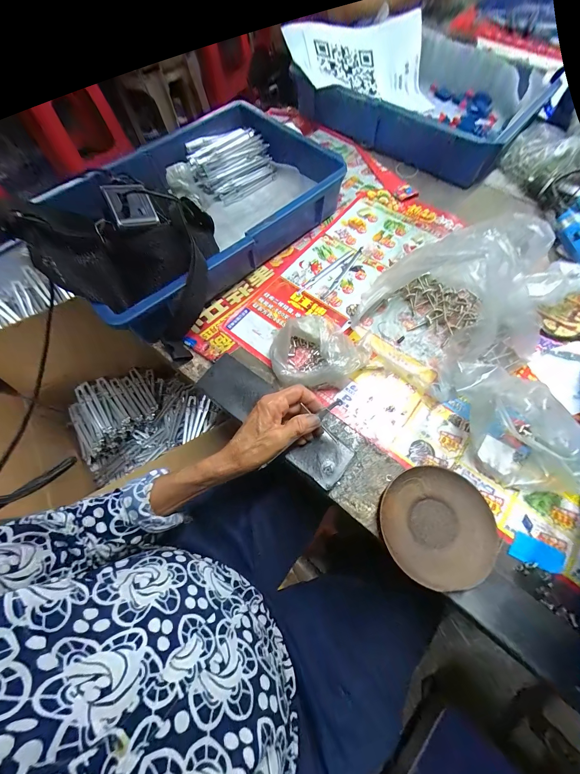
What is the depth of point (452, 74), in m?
0.52
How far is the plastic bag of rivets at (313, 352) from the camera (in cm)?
38.3
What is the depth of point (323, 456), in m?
0.33
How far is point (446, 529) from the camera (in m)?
0.30
